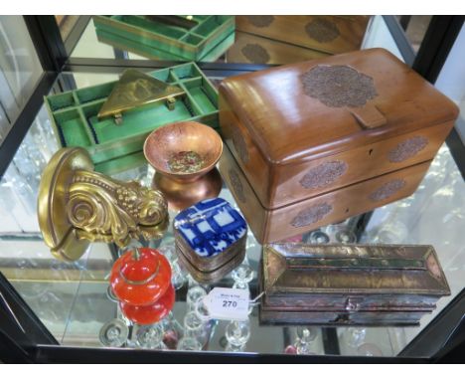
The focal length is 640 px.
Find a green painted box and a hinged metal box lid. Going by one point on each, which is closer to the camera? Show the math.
Green painted box: pixel (134, 124), depth: about 93.4 cm
Hinged metal box lid: pixel (352, 278), depth: about 73.3 cm
Depths: 73.3 < 93.4
Answer: hinged metal box lid
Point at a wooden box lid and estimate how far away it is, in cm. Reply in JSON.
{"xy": [333, 104], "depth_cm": 78.8}
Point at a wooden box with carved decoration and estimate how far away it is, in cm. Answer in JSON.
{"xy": [328, 138], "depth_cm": 74.9}
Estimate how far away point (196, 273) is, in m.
0.79
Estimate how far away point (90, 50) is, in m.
1.06
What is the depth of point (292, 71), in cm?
84.9
